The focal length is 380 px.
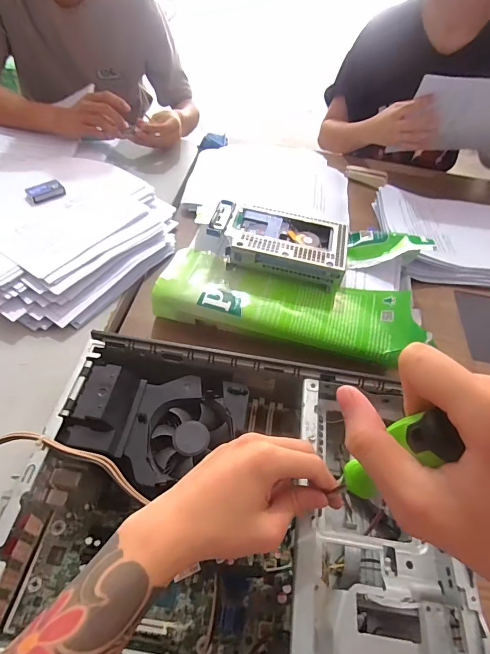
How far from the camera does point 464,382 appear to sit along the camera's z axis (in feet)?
0.501

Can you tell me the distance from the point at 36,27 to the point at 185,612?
1.178 m

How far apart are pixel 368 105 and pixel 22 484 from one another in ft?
3.617

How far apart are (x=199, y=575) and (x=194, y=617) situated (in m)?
0.031

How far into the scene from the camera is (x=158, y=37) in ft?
3.059

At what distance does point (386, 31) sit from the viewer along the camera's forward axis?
0.896 m

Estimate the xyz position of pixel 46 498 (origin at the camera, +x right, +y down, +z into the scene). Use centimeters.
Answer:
(-18.5, 16.0, 35.5)

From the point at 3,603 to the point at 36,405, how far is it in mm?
191

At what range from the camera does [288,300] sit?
513 millimetres

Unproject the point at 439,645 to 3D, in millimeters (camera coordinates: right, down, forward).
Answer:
(147, 241, 287)

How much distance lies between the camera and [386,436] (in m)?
0.171

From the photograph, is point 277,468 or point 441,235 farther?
point 441,235

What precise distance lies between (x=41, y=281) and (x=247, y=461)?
1.288ft

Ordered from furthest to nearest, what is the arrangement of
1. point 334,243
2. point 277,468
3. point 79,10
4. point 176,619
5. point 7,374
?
point 79,10, point 334,243, point 7,374, point 176,619, point 277,468

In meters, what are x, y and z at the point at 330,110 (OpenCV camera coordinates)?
(0.236, -0.596, 1.042)

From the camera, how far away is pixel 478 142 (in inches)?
37.17

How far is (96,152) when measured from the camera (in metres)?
0.828

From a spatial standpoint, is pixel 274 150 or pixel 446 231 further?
pixel 274 150

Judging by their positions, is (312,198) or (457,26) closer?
(312,198)

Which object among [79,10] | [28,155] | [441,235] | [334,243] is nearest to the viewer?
[334,243]

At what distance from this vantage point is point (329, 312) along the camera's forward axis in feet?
1.662

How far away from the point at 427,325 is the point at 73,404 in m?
0.518

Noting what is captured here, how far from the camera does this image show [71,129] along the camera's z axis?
80.8cm
